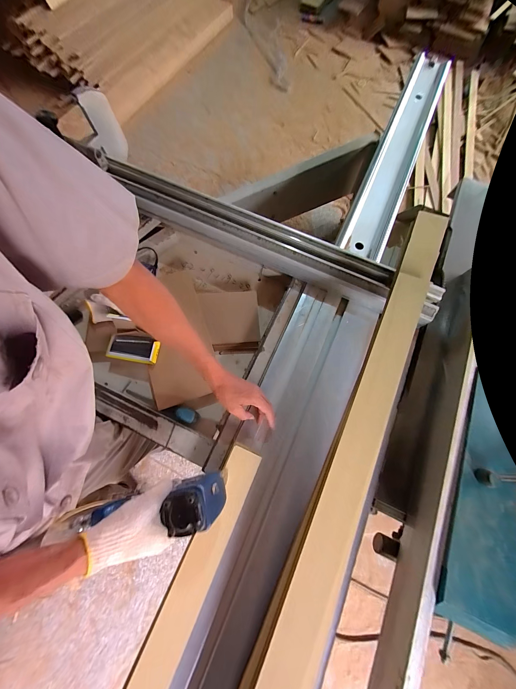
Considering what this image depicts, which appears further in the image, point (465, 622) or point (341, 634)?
point (341, 634)

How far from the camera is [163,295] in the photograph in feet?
1.343

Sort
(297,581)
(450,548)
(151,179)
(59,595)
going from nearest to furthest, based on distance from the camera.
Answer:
(297,581) < (450,548) < (151,179) < (59,595)

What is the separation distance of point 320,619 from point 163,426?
0.447 m

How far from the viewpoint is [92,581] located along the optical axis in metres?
1.095

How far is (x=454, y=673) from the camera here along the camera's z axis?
1071 millimetres

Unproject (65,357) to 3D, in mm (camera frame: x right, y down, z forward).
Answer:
(-227, 15, 292)

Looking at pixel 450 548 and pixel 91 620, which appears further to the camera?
pixel 91 620

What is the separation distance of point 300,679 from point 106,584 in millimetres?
1159

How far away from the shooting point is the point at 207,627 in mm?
468

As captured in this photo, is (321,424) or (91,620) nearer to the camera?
(321,424)

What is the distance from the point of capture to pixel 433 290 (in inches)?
23.48

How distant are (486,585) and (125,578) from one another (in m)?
1.362

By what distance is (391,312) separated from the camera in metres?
0.498

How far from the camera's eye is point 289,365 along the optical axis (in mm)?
614

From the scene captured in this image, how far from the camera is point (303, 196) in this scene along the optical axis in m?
1.362

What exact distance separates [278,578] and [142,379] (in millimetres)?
527

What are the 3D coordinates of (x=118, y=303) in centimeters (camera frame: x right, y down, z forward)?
(-22.0, -6.4, 39.2)

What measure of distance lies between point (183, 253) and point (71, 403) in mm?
580

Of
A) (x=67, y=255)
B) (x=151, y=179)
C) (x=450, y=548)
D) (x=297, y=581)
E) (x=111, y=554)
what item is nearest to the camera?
(x=67, y=255)

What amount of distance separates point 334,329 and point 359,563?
127.5 cm

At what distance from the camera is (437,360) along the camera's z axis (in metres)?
0.632

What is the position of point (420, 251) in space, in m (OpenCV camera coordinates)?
(0.353, -0.202, 0.537)
